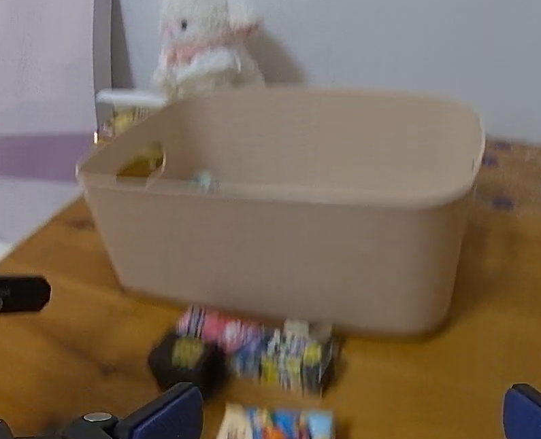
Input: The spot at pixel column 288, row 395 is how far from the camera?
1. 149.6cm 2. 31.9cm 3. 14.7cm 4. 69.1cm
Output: 2
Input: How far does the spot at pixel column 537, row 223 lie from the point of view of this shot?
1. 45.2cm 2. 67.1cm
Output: 1
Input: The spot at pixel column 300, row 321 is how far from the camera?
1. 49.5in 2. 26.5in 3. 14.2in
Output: 3
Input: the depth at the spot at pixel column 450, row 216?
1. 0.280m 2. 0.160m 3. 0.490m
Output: 1
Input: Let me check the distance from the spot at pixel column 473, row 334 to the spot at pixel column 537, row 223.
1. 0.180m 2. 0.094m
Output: 1
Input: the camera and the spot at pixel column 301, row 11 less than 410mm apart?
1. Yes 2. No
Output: 2
